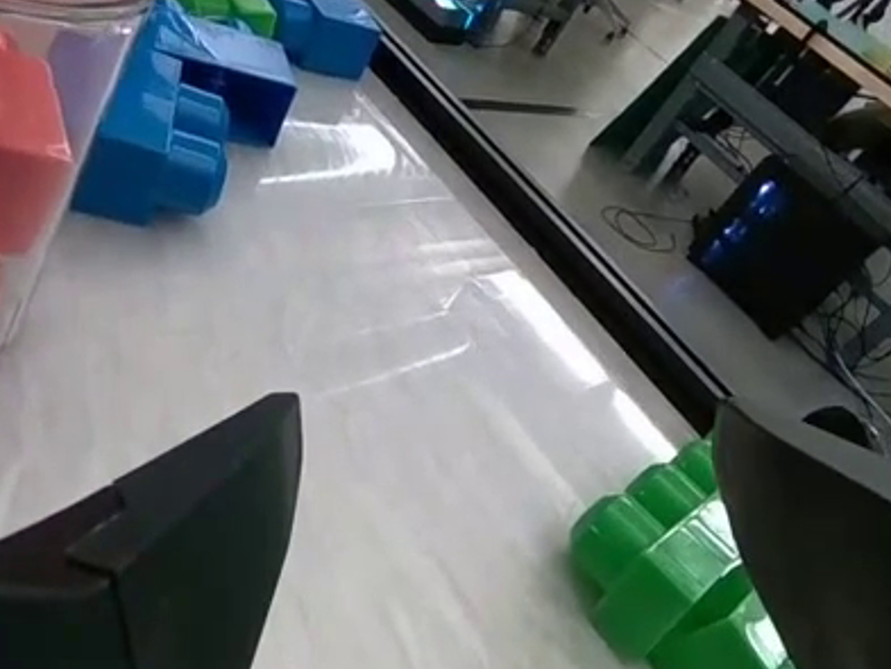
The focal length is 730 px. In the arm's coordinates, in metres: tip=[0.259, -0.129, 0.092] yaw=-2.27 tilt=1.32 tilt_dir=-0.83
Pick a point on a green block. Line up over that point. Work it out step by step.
Green block: pixel (613, 534)
Spot straight below the gripper: below the image
Gap right in the image: about 0.085 m
Gap up in the image: about 0.060 m
Image right, in the arm's axes = (cos(yaw), sin(yaw)) = (cos(-2.27), sin(-2.27)) = (-0.644, -0.765)
Image up, in the arm's axes = (-sin(yaw), cos(yaw)) = (0.765, -0.644)
Move = gap right * image right + gap up * image up = 0.085 * (-0.644, -0.765) + 0.060 * (0.765, -0.644) = (-0.009, -0.104) m
Goal = tip + move = (0.259, -0.129) + (-0.009, -0.104) = (0.250, -0.233) m
Length of the move = sqrt((-0.009)^2 + (-0.104)^2) = 0.104 m
Lined up before moving (within 0.02 m)? 0.104 >= 0.02, so no
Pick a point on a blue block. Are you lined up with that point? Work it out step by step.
Blue block: pixel (332, 35)
Spot straight below the gripper: below the image
Gap right in the image: about -0.046 m
Gap up in the image: about 0.319 m
Image right, in the arm's axes = (cos(yaw), sin(yaw)) = (cos(-2.27), sin(-2.27)) = (-0.644, -0.765)
Image up, in the arm's axes = (-sin(yaw), cos(yaw)) = (0.765, -0.644)
Move = gap right * image right + gap up * image up = -0.046 * (-0.644, -0.765) + 0.319 * (0.765, -0.644) = (0.274, -0.170) m
Goal = tip + move = (0.259, -0.129) + (0.274, -0.170) = (0.533, -0.299) m
Length of the move = sqrt(0.274^2 + (-0.170)^2) = 0.322 m
Lined up (within 0.02 m)? 0.322 >= 0.02, so no
